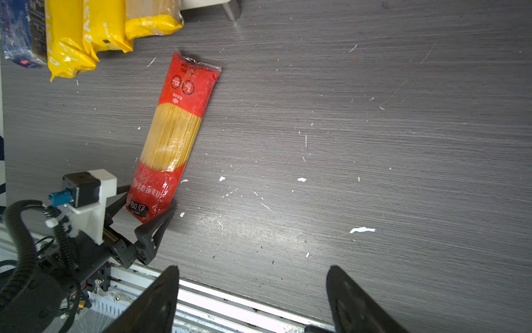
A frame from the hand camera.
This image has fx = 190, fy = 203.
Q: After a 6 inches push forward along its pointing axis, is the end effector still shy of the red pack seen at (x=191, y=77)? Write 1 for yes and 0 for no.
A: 1
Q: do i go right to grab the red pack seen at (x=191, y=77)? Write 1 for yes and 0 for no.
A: 0
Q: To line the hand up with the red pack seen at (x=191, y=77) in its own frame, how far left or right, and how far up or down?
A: 4.4 inches to the left, 3.0 inches up
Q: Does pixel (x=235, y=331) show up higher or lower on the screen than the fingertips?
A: lower
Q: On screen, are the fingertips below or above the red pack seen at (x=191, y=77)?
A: below
